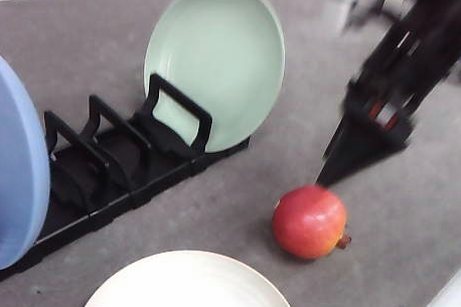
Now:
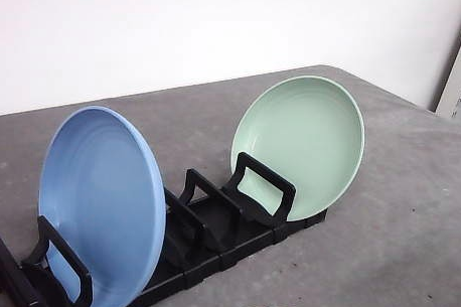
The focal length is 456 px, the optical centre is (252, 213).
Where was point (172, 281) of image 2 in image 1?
[76, 225]
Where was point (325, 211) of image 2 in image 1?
[248, 139]
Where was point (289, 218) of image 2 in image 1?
[207, 149]
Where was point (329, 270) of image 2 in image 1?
[248, 203]
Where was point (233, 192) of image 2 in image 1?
[147, 119]
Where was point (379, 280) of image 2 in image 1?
hidden
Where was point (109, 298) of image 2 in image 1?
[3, 248]
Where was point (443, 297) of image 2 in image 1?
[359, 226]
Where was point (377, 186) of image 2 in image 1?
[306, 107]
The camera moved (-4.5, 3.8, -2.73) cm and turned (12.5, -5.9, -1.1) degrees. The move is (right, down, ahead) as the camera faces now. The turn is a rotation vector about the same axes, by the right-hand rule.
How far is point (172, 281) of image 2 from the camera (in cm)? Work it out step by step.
Match in image 1: (76, 225)
Lens distortion: small
With the camera's turn undone = (76, 225) rotated by (-12.5, 5.9, 1.1) degrees = (123, 322)
Shift in x = 123 - 172 = -49 px
Pixels from centre = 123 - 252 = -129 px
Depth = (focal length × move right - pixels from centre × move ahead) / shift = (456 × (-4.5) - (-129) × (-2.73)) / (-49) = (-2052 - 352.17) / (-49) = -2404.17 / (-49) = 49.1 cm
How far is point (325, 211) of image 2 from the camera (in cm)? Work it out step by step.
Match in image 1: (248, 139)
Lens distortion: small
With the camera's turn undone = (248, 139) rotated by (-12.5, 5.9, 1.1) degrees = (296, 240)
Shift in x = 296 - 325 = -29 px
Pixels from centre = 296 - 252 = 44 px
Depth = (focal length × move right - pixels from centre × move ahead) / shift = (456 × (-4.5) - 44 × (-2.73)) / (-29) = (-2052 - (-120.12)) / (-29) = -1931.88 / (-29) = 66.6 cm
